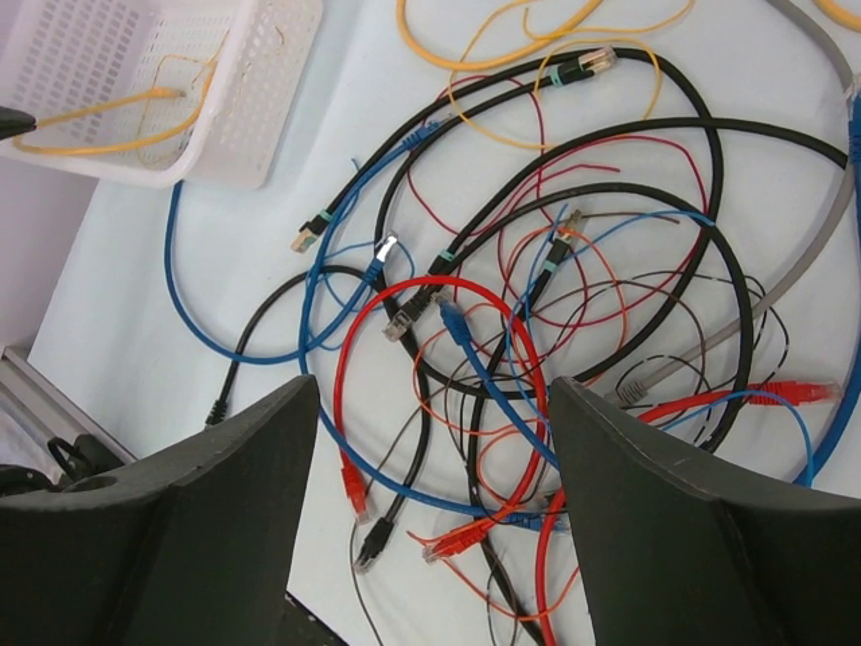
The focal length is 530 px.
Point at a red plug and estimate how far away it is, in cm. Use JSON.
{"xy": [354, 485], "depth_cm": 38.5}
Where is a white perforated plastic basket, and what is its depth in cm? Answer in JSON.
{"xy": [76, 54], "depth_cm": 57.1}
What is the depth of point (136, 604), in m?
0.06
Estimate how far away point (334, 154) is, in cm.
45.9
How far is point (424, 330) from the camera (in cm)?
38.9
